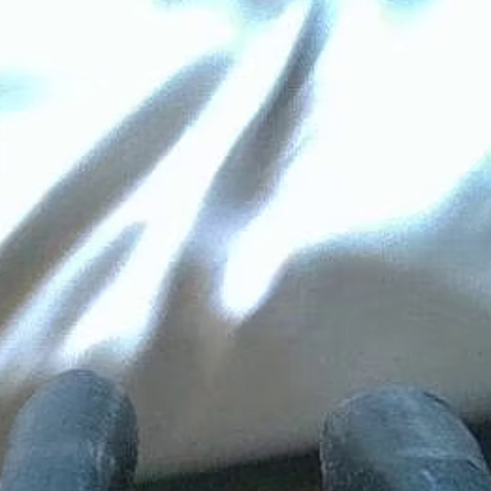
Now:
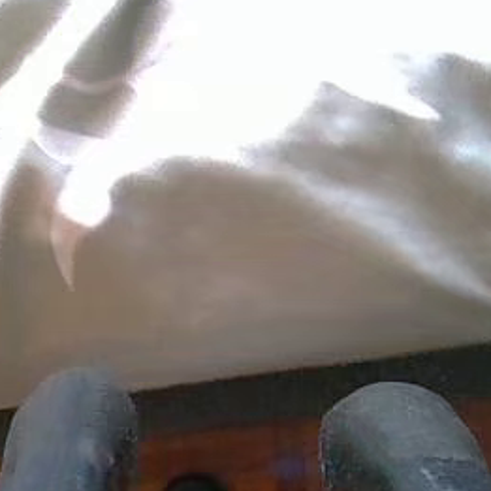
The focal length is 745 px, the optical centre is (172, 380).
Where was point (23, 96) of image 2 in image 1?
[164, 193]
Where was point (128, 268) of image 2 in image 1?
[273, 357]
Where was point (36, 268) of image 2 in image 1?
[183, 360]
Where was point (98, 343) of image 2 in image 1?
[235, 431]
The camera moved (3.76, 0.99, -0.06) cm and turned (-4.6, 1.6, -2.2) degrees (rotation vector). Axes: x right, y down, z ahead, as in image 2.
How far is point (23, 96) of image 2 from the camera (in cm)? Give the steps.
Same point in image 1: (164, 193)
Lens distortion: small
With the camera's turn undone = (164, 193) rotated by (4.6, -1.6, 2.2) degrees = (151, 127)
Shift in x = 151 - 23 = 128 px
Pixels from centre = 151 - 172 = -21 px
Depth = (focal length · move right - pixels from centre · move ahead) / shift = (745 · 3.76 - (-21) · (-0.06)) / 128 = (2801.2 - 1.26) / 128 = 2799.94 / 128 = 21.9 cm
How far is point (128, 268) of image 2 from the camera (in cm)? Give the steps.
Same point in image 1: (273, 357)
Lens distortion: small
With the camera's turn undone = (273, 357) rotated by (4.6, -1.6, 2.2) degrees = (254, 301)
Shift in x = 254 - 128 = 126 px
Pixels from centre = 254 - 172 = 82 px
Depth = (focal length · move right - pixels from centre · move ahead) / shift = (745 · 3.76 - 82 · (-0.06)) / 126 = (2801.2 - (-4.92)) / 126 = 2806.12 / 126 = 22.3 cm
